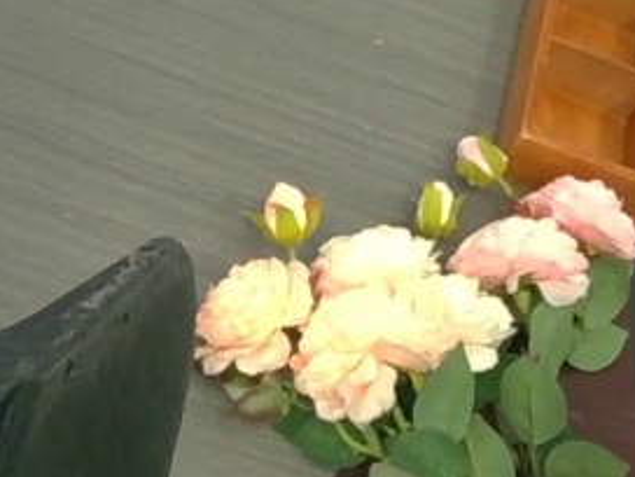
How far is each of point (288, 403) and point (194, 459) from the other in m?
0.05

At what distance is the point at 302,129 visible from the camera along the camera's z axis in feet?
2.01

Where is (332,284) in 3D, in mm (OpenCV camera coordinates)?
(9, 22, 523)

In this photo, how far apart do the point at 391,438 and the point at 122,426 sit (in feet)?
1.28

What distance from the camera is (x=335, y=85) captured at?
25.02 inches

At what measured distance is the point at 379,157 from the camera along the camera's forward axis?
0.62 meters

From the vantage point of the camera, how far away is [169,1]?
0.64 m

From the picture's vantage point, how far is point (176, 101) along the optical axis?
1.972ft

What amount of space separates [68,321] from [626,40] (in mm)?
652

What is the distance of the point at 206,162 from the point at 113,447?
0.48 metres

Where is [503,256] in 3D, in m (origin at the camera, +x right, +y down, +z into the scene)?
(0.102, 0.009, 0.543)

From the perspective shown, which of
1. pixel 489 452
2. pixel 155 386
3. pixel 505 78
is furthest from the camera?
pixel 505 78

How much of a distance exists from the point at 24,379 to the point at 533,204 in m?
0.51

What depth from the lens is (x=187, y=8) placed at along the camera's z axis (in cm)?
63.8

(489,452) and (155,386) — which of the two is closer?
(155,386)

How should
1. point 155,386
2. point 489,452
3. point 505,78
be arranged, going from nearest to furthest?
point 155,386 → point 489,452 → point 505,78

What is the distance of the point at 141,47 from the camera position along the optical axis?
2.018 ft

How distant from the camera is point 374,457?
504mm

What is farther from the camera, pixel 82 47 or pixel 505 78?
pixel 505 78

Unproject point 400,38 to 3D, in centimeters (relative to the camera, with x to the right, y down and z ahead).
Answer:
(5.7, -13.4, 66.7)

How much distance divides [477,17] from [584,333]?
0.24 metres

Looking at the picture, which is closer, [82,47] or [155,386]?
[155,386]

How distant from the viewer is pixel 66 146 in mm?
571
